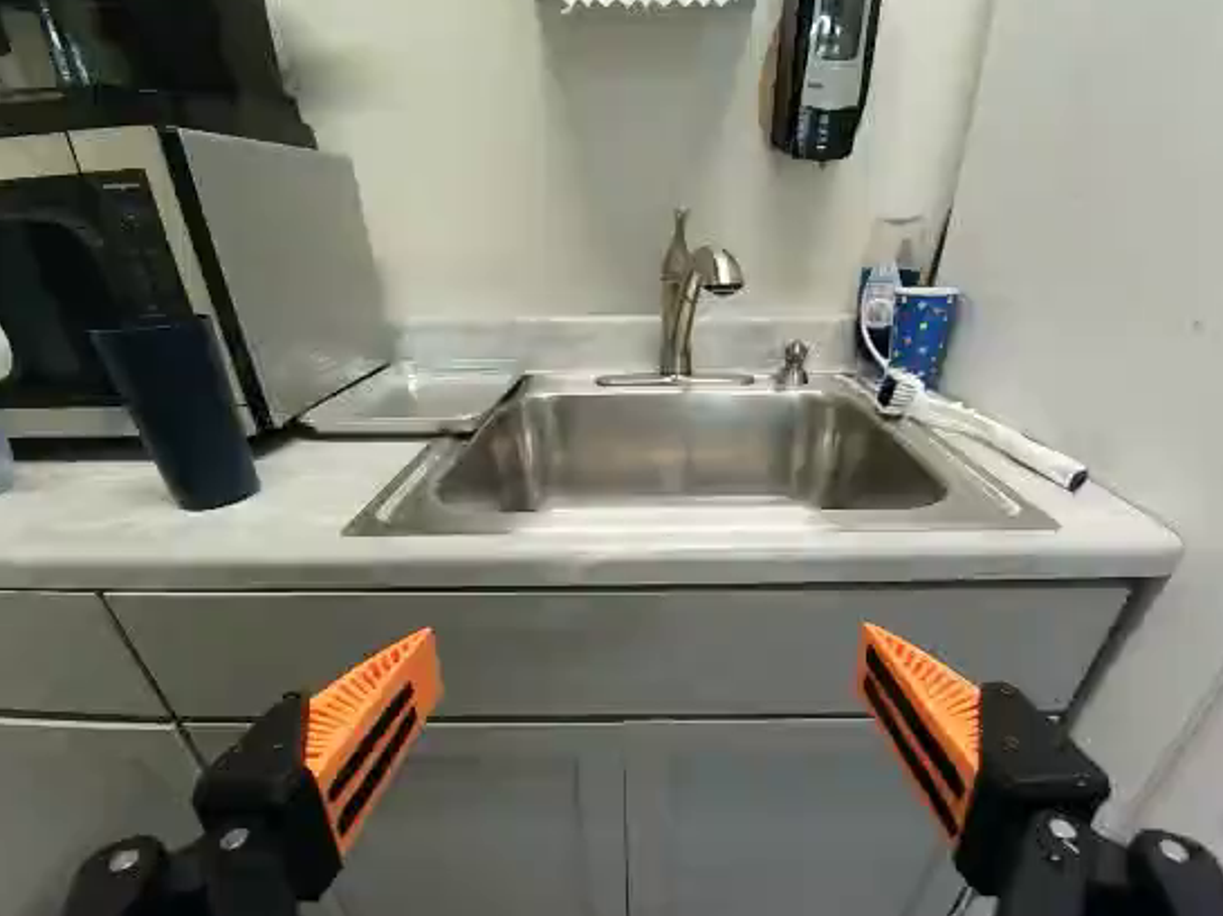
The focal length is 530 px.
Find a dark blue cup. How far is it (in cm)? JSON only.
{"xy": [180, 414], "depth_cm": 43.0}
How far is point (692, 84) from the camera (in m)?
0.728
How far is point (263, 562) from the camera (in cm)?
41.7
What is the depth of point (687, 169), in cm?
77.7
